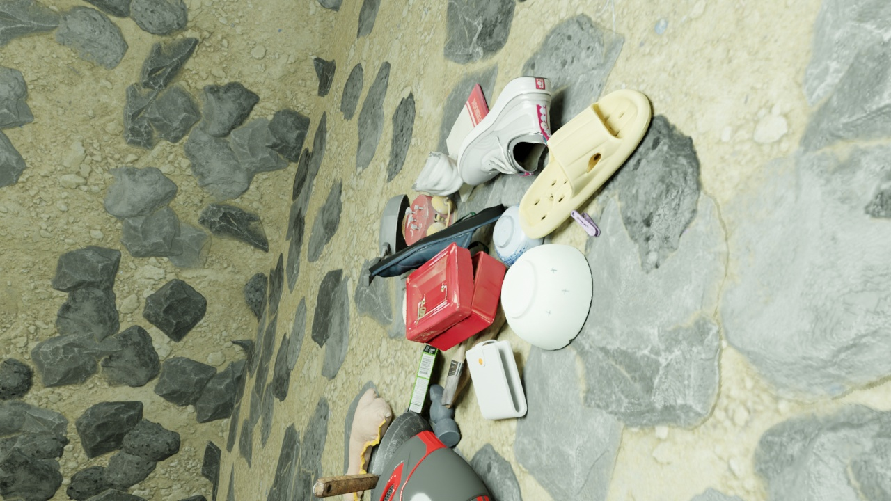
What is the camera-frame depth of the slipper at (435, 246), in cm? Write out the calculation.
Edges: (368, 279), (502, 213)
Real span across the line of sight ≈ 25.9 cm
Span in the image = √((502 − 368)² + (279 − 213)²) = 149 px
Focal length ≈ 640 px
Depth = focal length × real span / span in the image = 640 × 25.9 / 149 = 111.2 cm
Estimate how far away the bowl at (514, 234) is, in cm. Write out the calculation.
Edges: (508, 207), (538, 245)
Real span across the line of sight ≈ 7.8 cm
Span in the image = √((538 − 508)² + (245 − 207)²) = 48 px
Depth = focal length × real span / span in the image = 640 × 7.8 / 48 = 104.0 cm
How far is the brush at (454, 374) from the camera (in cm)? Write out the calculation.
Edges: (464, 341), (445, 406)
Real span across the line of sight ≈ 11.4 cm
Span in the image = √((464 − 445)² + (406 − 341)²) = 68 px
Depth = focal length × real span / span in the image = 640 × 11.4 / 68 = 107.3 cm
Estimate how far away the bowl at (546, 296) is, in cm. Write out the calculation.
Edges: (547, 244), (547, 350)
Real span across the line of sight ≈ 15.1 cm
Span in the image = 350 − 244 = 106 px
Depth = focal length × real span / span in the image = 640 × 15.1 / 106 = 91.2 cm
